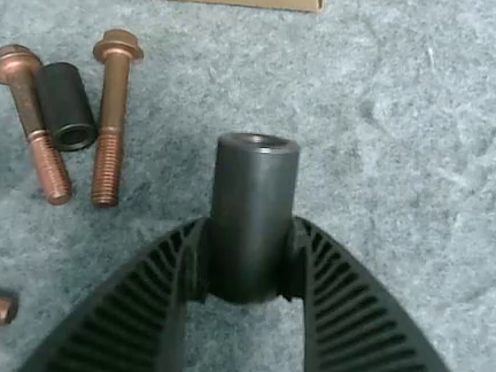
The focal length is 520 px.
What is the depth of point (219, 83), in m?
0.22
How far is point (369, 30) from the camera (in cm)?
22.4
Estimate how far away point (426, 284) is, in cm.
17.2
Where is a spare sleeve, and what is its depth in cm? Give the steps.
Location: (66, 106)
Endpoints: (50, 63), (78, 149)
Size in pixels = sqrt((78 - 50)**2 + (149 - 63)**2) = 90 px
Physical size ~ 3.8 cm
Distance from the camera = focal length * physical size / size in pixels = 520 * 3.8 / 90 = 22.0 cm
